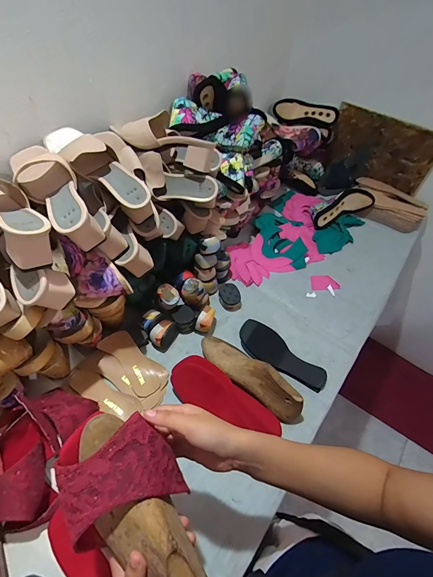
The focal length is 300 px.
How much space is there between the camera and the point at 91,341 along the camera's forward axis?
0.60 meters

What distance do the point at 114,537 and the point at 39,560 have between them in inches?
10.36

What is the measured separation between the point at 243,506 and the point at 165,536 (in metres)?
0.28

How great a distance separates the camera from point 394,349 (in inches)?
62.89

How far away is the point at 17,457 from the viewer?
0.50 m

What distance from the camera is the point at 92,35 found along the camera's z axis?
2.126ft

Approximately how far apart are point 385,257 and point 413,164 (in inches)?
14.67

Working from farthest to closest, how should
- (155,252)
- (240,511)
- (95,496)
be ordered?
(155,252), (240,511), (95,496)

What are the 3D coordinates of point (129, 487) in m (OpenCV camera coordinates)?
(-0.085, 0.195, 0.290)

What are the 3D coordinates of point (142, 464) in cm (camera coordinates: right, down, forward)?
(-7.5, 18.0, 30.5)

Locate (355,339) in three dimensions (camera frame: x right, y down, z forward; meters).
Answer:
(0.337, 0.124, 0.726)

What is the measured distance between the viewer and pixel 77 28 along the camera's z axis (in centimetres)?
62.5

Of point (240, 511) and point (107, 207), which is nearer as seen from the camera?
point (240, 511)

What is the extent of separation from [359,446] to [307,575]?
3.804 feet

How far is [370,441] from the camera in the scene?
4.316 feet

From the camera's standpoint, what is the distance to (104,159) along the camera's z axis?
0.59 meters

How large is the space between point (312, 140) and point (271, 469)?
41.61 inches

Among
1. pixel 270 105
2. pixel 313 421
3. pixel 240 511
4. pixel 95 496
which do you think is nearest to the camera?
pixel 95 496

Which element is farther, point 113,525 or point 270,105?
point 270,105

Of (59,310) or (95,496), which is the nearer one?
(95,496)

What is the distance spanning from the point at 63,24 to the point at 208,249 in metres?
0.54

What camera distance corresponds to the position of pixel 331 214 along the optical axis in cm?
99.9

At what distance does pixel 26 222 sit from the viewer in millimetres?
410
